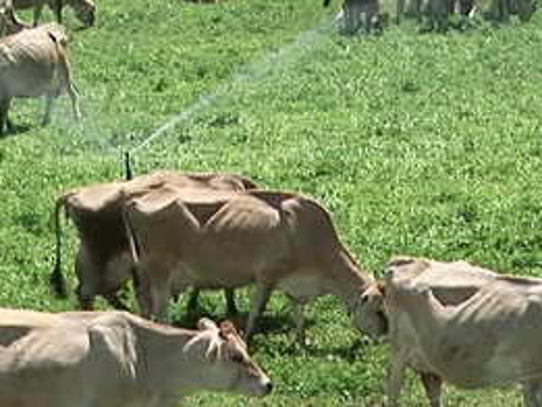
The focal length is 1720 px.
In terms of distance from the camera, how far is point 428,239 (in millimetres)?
15299

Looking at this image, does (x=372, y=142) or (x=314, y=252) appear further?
(x=372, y=142)

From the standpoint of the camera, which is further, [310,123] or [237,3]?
[237,3]

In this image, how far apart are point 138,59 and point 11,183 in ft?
25.6

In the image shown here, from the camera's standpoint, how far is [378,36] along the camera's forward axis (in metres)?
27.5

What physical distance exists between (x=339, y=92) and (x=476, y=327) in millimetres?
11894

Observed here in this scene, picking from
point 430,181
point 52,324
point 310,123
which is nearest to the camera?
point 52,324

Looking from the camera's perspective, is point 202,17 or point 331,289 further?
point 202,17

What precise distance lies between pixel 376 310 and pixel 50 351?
138 inches

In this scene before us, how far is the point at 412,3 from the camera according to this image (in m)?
30.4

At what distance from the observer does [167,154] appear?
19.1 m

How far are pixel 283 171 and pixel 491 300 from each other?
7248 mm

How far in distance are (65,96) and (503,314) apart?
1373 centimetres

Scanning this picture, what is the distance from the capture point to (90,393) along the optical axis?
1035 centimetres

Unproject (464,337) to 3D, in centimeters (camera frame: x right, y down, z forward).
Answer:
(123, 86, 1095)

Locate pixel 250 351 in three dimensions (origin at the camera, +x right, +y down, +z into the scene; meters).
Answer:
(-0.16, 1.14, 13.20)

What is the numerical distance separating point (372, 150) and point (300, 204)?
5505 mm

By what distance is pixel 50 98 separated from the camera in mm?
22429

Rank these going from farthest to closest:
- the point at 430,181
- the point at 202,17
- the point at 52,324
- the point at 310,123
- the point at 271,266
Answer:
the point at 202,17 → the point at 310,123 → the point at 430,181 → the point at 271,266 → the point at 52,324

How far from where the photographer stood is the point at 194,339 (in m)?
10.6

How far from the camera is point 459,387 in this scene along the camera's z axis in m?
11.1

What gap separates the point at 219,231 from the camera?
43.9 ft

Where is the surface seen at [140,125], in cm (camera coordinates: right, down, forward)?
(-159, -95, 2118)
